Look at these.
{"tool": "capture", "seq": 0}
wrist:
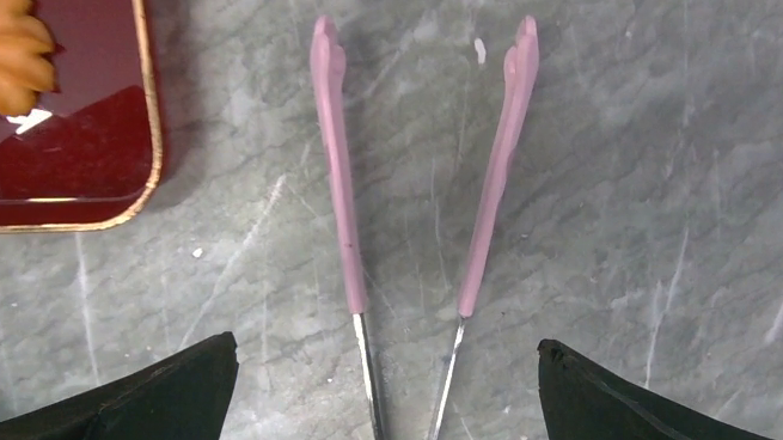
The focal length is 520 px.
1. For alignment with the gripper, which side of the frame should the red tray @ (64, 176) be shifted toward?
right
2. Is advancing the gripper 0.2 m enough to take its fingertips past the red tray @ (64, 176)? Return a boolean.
true
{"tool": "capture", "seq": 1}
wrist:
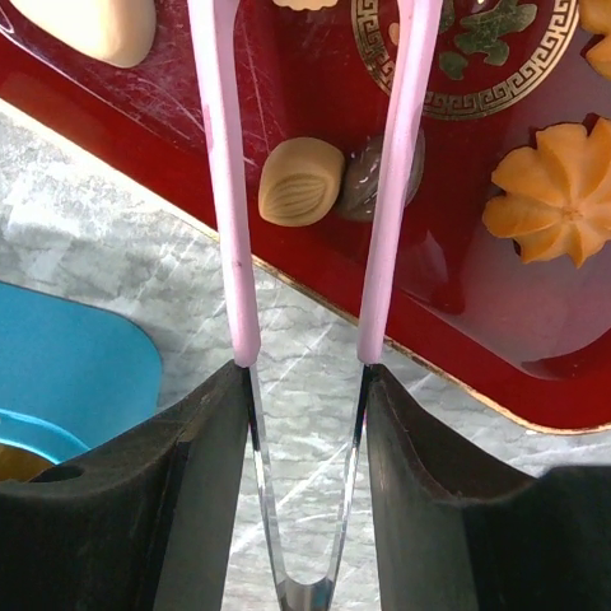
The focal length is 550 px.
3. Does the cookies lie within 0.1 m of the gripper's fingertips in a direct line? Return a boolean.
true
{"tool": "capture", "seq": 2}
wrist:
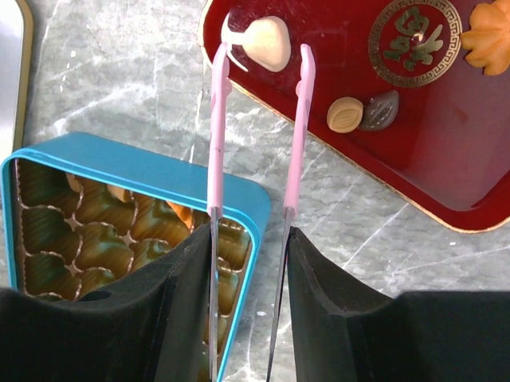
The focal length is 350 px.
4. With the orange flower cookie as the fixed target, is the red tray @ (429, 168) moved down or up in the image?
up
